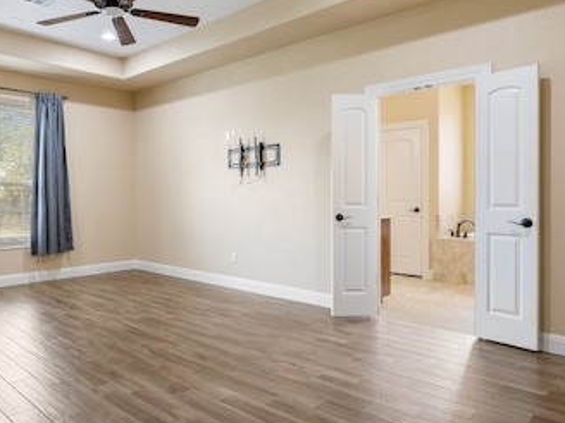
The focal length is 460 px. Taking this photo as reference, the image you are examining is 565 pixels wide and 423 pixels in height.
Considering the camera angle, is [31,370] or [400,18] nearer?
[31,370]

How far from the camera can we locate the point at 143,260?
7.22 metres

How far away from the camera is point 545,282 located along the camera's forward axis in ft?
13.4

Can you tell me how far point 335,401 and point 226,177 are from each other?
12.3 ft

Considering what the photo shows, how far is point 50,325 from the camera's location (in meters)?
3.94

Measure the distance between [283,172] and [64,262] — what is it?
3495 millimetres

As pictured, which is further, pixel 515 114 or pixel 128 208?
pixel 128 208

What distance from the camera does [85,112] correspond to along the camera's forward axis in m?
6.52

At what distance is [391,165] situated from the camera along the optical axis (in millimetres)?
7803

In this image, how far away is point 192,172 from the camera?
6490 mm

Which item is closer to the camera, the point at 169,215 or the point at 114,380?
the point at 114,380

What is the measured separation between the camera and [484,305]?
4.25 meters

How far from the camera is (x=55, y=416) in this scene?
2.34m

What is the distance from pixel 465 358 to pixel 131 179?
541cm

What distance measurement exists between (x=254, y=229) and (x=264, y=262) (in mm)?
430

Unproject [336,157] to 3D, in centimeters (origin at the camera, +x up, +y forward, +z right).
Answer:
(56, 484, 49)

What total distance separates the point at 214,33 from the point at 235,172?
1765 millimetres

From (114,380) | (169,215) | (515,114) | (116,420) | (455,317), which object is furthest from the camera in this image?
(169,215)

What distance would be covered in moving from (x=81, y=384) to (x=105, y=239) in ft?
14.5

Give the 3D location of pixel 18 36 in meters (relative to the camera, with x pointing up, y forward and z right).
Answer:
(2.18, 5.01, -3.27)

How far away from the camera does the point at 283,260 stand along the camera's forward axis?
5544 millimetres

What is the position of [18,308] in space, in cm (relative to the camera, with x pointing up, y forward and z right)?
(-106, 446, -284)

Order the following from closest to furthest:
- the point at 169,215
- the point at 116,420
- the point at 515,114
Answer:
the point at 116,420, the point at 515,114, the point at 169,215
